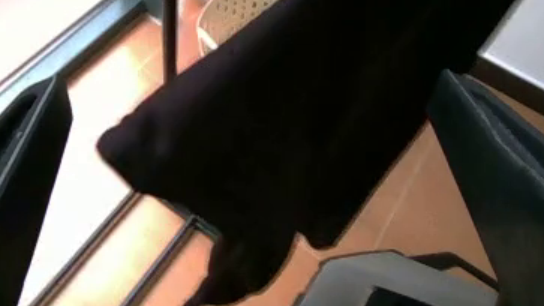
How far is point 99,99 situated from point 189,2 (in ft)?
1.593

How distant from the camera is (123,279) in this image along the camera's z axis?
1144 mm

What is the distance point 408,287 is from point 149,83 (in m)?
0.883

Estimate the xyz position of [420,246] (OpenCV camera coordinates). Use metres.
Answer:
(0.380, 0.241, 1.337)

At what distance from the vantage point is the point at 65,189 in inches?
47.67

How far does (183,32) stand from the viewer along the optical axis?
1511 millimetres

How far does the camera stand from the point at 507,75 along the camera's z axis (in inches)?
61.86

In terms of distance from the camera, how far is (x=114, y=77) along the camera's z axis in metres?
1.386

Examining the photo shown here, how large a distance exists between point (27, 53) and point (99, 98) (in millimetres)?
235

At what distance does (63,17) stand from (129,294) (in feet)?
2.598

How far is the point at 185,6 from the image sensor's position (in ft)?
5.152

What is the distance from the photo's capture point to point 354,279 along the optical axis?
38.81 inches

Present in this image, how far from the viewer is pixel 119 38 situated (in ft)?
4.769

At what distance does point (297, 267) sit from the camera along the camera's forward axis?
4.128 ft

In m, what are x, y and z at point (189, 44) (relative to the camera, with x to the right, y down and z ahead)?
(-0.264, -0.346, 1.499)

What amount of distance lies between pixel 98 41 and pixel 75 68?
0.344ft

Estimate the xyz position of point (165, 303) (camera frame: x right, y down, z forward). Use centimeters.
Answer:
(-25.3, 35.2, 114.8)

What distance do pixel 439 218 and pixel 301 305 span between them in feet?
1.941
